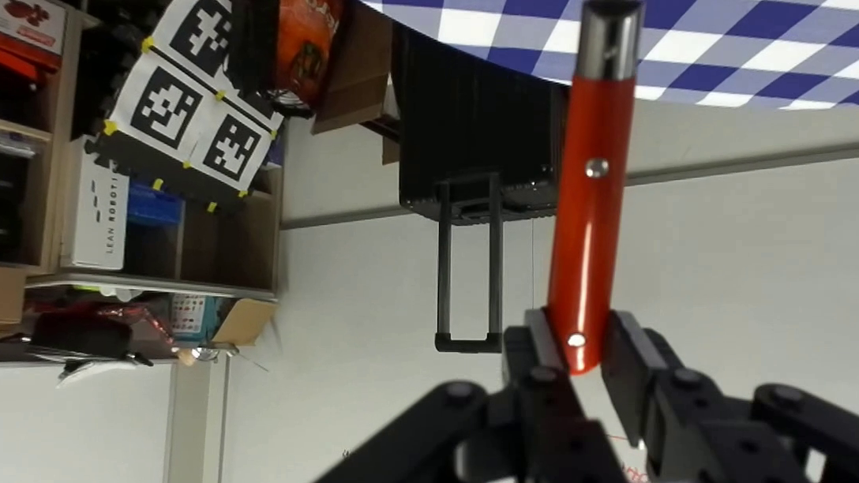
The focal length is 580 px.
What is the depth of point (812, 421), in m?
0.113
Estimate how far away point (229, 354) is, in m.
2.064
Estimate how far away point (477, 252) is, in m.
1.545
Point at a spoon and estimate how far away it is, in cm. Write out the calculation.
Pixel: (594, 181)
Opposite edges: (560, 182), (623, 189)
Size in the image = sqrt((623 - 560)**2 + (189 - 182)**2) = 63 px
True size ~ 1.6 cm
Distance = focal length * true size / size in the image = 580 * 1.6 / 63 = 14.7 cm
